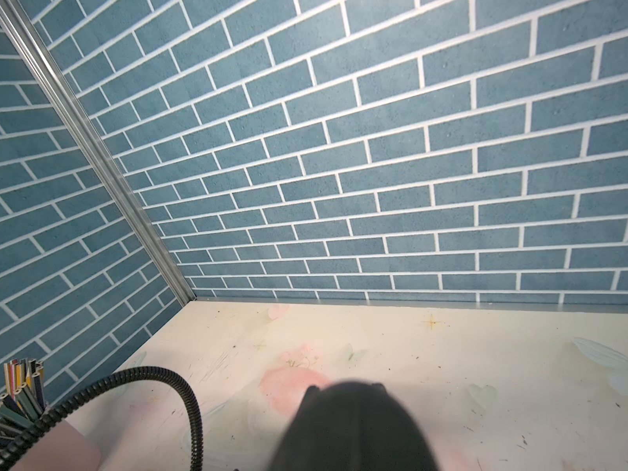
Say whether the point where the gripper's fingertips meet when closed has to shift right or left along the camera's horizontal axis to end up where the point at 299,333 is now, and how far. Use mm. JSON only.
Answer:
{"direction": "left", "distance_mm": 36}

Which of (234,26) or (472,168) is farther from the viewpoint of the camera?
(234,26)

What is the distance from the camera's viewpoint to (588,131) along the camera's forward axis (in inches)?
11.94

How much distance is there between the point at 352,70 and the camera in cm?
38.7

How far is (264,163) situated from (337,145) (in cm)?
15.2

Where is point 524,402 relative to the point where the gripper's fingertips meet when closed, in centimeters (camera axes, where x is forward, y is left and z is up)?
(20.3, -25.0, -13.8)

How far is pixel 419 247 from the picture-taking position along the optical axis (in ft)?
1.53

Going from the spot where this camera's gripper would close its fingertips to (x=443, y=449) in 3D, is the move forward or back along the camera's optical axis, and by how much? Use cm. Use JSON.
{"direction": "forward", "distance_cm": 19.3}

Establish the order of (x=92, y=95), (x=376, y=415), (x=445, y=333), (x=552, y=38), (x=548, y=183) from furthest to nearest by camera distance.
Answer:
(x=92, y=95), (x=445, y=333), (x=548, y=183), (x=552, y=38), (x=376, y=415)

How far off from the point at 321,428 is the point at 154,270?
0.72 m

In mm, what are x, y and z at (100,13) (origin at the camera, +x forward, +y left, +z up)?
(517, 371, 362)

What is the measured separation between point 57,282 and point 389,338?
0.68 meters

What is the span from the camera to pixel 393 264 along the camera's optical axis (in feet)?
1.66

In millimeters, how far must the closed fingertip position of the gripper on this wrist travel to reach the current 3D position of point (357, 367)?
360

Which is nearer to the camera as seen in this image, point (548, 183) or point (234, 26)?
point (548, 183)

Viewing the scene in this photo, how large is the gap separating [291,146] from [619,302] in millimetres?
588

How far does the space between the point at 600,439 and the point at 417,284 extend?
299 mm

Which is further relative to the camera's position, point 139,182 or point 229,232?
point 139,182

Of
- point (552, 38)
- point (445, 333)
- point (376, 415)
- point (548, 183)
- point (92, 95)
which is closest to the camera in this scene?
point (376, 415)

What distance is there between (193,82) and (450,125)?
444 millimetres

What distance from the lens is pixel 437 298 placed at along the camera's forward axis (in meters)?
0.49

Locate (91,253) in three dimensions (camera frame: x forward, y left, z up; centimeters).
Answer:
(65.9, 50.5, -4.0)

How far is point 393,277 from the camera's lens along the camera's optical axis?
51.9 cm

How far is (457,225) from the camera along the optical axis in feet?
1.38

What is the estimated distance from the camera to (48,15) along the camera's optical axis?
1.848 feet

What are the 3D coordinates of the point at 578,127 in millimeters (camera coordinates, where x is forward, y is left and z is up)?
(305, -333, 128)

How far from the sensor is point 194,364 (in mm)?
548
